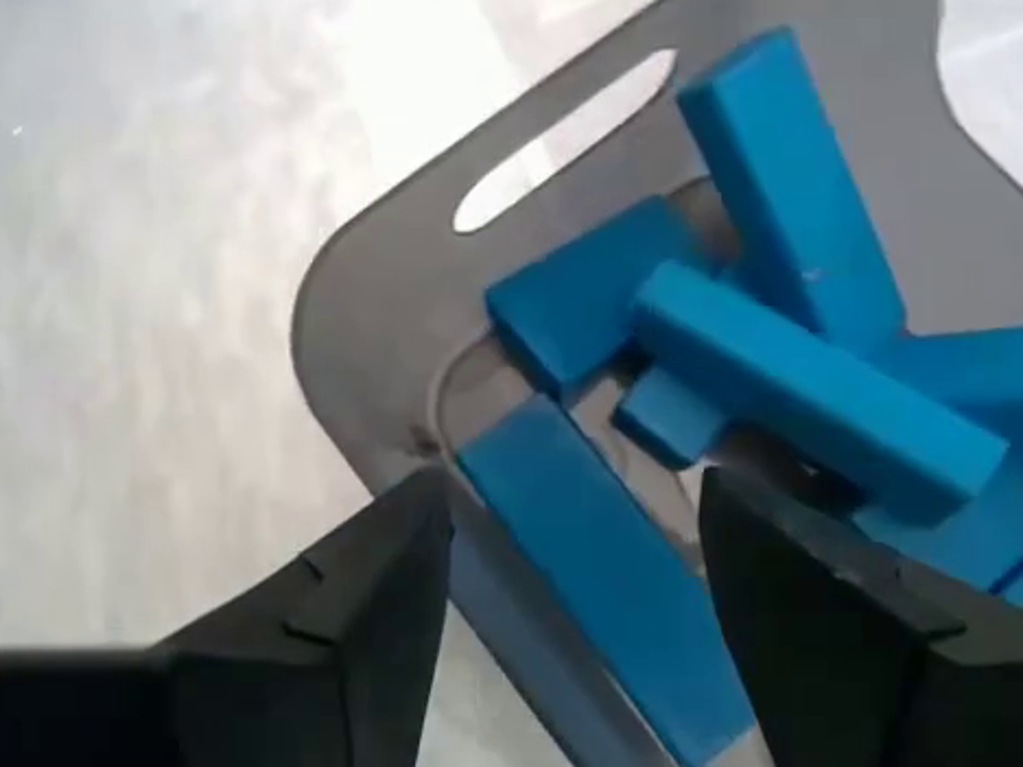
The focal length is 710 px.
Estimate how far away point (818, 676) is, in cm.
7.0
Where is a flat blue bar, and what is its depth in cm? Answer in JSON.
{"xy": [567, 518], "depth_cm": 16.3}
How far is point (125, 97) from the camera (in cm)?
23.0
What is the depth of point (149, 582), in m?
0.200
